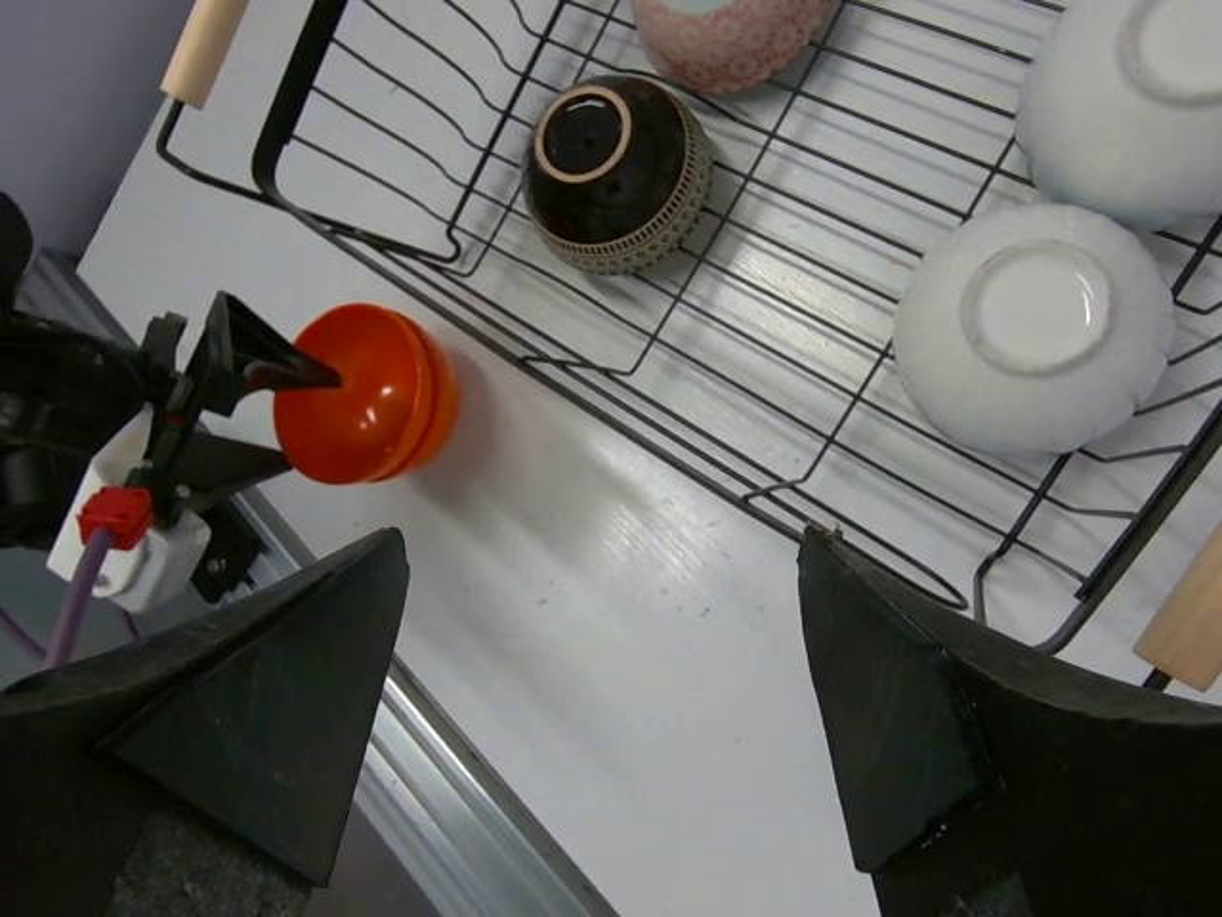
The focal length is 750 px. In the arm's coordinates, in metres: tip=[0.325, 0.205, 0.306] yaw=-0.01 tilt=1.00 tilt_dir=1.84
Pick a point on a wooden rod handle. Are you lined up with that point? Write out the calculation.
Wooden rod handle: at (205, 42)
Going straight down, the gripper lands at: (827, 519)
Gap right in the picture ≈ -0.245 m
Gap up in the picture ≈ 0.219 m
Picture right, in the arm's axes = (cos(yaw), sin(yaw)) = (cos(-0.01), sin(-0.01)) = (1.000, -0.010)
Picture up, in the arm's axes = (-sin(yaw), cos(yaw)) = (0.010, 1.000)
Move = gap right × picture right + gap up × picture up = -0.245 × (1.000, -0.010) + 0.219 × (0.010, 1.000) = (-0.243, 0.221) m
Goal = tip + move = (0.325, 0.205) + (-0.243, 0.221) = (0.082, 0.426) m
Length of the move = √((-0.243)² + 0.221²) = 0.328 m
Lined up (within 0.02 m)? 0.328 ≥ 0.02, so no
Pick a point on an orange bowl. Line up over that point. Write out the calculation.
Orange bowl: at (346, 434)
Going straight down, the gripper lands at: (827, 519)
Gap right in the picture ≈ -0.303 m
Gap up in the picture ≈ 0.053 m
Picture right, in the arm's axes = (cos(yaw), sin(yaw)) = (cos(-0.01), sin(-0.01)) = (1.000, -0.010)
Picture up, in the arm's axes = (-sin(yaw), cos(yaw)) = (0.010, 1.000)
Move = gap right × picture right + gap up × picture up = -0.303 × (1.000, -0.010) + 0.053 × (0.010, 1.000) = (-0.302, 0.056) m
Goal = tip + move = (0.325, 0.205) + (-0.302, 0.056) = (0.023, 0.261) m
Length of the move = √((-0.302)² + 0.056²) = 0.307 m
Lined up before moving (within 0.02 m)? 0.307 ≥ 0.02, so no
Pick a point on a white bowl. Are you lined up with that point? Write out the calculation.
White bowl: at (1037, 319)
Going straight down, the gripper lands at: (827, 519)
Gap right in the picture ≈ 0.098 m
Gap up in the picture ≈ 0.083 m
Picture right, in the arm's axes = (cos(yaw), sin(yaw)) = (cos(-0.01), sin(-0.01)) = (1.000, -0.010)
Picture up, in the arm's axes = (-sin(yaw), cos(yaw)) = (0.010, 1.000)
Move = gap right × picture right + gap up × picture up = 0.098 × (1.000, -0.010) + 0.083 × (0.010, 1.000) = (0.099, 0.082) m
Goal = tip + move = (0.325, 0.205) + (0.099, 0.082) = (0.424, 0.287) m
Length of the move = √(0.099² + 0.082²) = 0.129 m
Lined up (within 0.02 m)? 0.129 ≥ 0.02, so no
